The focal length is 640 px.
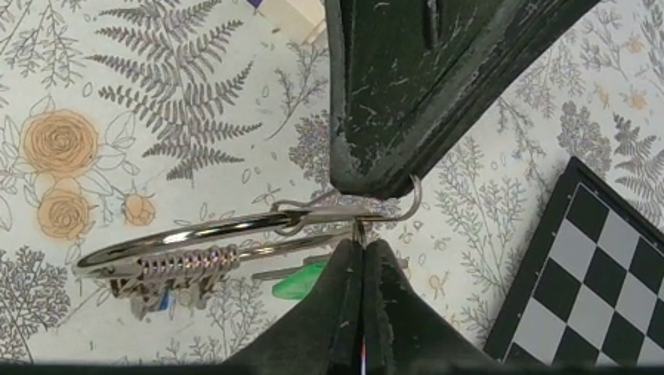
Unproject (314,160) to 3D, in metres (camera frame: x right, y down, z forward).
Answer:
(-0.011, -0.018, 0.428)

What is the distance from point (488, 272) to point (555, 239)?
57 mm

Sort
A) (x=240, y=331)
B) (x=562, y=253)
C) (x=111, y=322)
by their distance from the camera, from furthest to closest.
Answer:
(x=562, y=253)
(x=240, y=331)
(x=111, y=322)

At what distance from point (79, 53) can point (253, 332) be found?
0.195 meters

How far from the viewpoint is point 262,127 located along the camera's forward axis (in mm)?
419

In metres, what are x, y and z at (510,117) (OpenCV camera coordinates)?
(0.144, -0.056, 0.506)

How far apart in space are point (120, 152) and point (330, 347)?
32.1cm

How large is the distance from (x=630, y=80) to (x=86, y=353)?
501 mm

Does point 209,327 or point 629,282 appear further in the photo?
point 629,282

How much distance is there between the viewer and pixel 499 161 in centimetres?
49.0

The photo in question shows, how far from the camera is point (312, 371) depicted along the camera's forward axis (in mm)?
77

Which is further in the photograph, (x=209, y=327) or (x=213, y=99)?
(x=213, y=99)

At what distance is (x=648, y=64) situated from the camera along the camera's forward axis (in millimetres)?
590

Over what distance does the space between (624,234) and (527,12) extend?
42.6 cm

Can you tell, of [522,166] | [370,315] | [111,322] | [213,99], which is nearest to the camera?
[370,315]

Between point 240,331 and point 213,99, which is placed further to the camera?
point 213,99

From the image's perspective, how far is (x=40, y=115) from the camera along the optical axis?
0.368 m

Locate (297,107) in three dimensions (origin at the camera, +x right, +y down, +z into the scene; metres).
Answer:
(-0.022, -0.054, 0.432)

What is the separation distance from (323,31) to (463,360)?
37.2cm

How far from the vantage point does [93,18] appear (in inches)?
15.44

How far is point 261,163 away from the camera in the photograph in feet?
1.354

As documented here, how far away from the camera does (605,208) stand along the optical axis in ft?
1.625

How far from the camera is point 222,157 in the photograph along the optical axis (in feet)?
1.324
